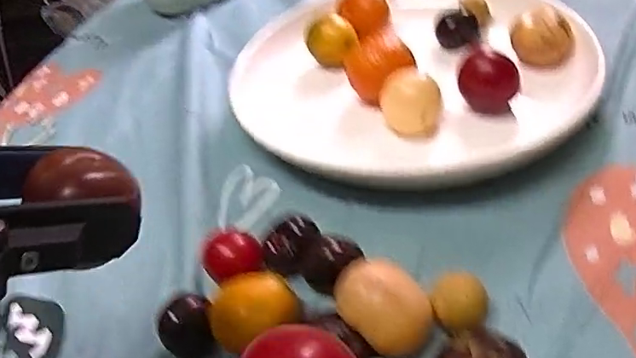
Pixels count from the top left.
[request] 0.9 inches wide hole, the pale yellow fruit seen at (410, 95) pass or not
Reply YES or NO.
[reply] NO
